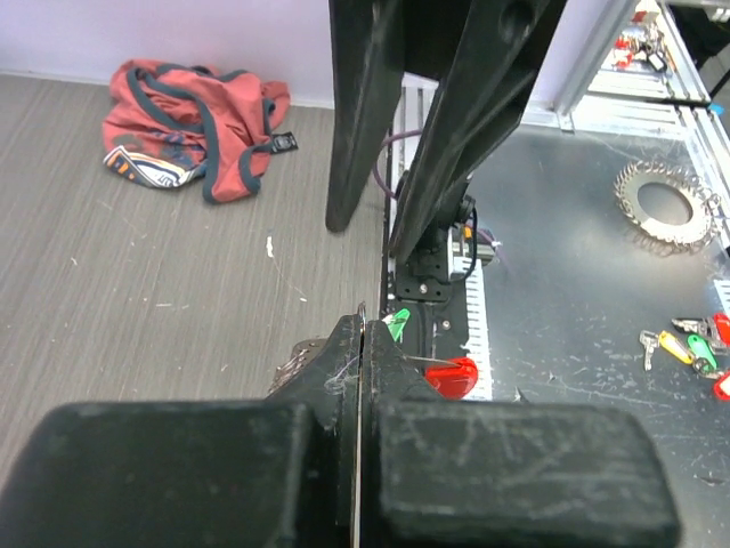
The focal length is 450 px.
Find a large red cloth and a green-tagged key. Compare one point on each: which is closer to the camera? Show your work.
Large red cloth: pixel (180, 125), depth: about 63.8 cm
Green-tagged key: pixel (700, 348), depth: about 56.9 cm
Depths: 56.9 < 63.8
Closer to the camera: green-tagged key
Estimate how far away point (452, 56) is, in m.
0.165
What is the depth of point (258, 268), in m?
0.581
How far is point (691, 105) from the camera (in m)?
0.819
